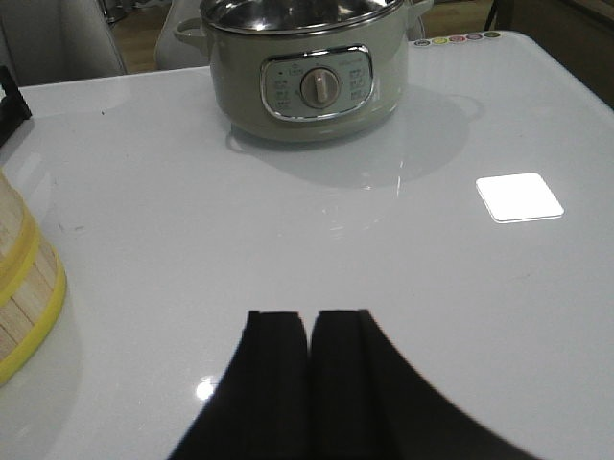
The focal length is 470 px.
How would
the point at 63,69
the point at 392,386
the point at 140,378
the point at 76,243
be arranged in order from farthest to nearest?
the point at 63,69 → the point at 76,243 → the point at 140,378 → the point at 392,386

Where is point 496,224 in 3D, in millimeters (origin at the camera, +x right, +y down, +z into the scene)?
(175, 5, 431)

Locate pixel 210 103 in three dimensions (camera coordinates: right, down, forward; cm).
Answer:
(-13.4, -16.6, 67.7)

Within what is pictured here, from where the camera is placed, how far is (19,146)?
0.633 metres

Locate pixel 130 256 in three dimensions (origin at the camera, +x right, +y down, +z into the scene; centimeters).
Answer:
(-16.3, 3.5, 44.7)

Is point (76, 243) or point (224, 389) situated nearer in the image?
point (224, 389)

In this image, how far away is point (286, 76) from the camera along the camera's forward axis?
48.3 centimetres

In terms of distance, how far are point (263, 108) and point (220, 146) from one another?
97 mm

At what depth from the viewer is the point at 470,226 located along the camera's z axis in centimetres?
43.0

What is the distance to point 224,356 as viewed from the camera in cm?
35.1

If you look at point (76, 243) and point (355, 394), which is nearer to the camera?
point (355, 394)

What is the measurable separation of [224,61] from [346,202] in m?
0.207

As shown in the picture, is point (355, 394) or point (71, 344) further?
point (71, 344)

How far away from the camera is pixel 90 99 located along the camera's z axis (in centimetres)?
72.3

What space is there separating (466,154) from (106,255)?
1.277 feet

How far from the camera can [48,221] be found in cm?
50.2

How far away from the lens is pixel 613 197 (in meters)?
0.448

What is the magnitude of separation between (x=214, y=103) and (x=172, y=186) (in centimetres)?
19.3

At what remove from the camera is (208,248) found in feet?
1.450

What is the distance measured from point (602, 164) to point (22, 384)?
56.1 cm

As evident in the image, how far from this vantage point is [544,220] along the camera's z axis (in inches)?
16.98

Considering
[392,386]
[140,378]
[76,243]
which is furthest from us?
[76,243]

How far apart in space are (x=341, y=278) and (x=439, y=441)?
325 mm
